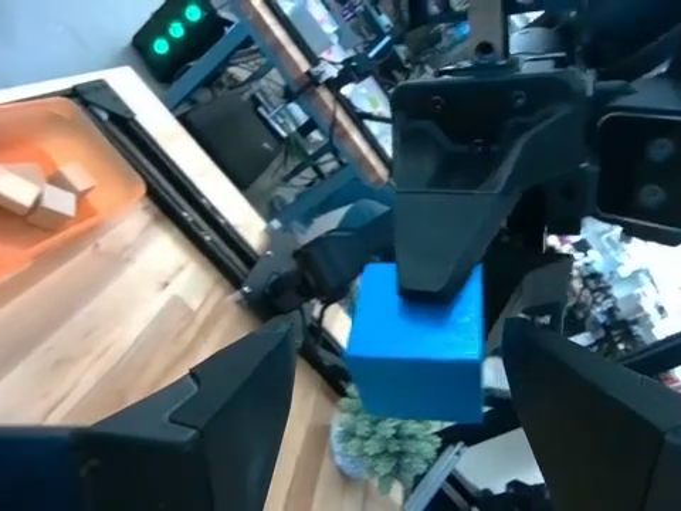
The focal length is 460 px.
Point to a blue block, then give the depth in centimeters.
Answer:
(416, 341), 10.3 centimeters

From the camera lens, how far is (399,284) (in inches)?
4.31

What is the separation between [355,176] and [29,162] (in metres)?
1.182

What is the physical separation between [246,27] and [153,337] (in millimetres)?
1257

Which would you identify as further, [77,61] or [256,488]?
[77,61]

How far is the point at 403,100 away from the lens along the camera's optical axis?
0.172 m

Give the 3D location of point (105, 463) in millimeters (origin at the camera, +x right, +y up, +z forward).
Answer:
(-19, -17, 38)

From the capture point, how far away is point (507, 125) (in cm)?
16.3

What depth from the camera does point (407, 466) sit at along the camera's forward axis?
0.579m

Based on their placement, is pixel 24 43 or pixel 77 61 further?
pixel 77 61

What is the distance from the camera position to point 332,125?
1.535 metres

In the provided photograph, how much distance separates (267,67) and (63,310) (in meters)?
2.547

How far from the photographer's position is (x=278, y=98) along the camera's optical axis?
2739 mm

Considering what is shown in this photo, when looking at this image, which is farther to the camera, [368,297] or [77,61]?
[77,61]

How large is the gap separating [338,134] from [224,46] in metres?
0.461

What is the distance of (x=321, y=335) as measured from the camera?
721 mm

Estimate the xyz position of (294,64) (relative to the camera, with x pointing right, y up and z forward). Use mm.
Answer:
(-145, 609, 1479)

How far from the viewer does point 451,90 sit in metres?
0.164
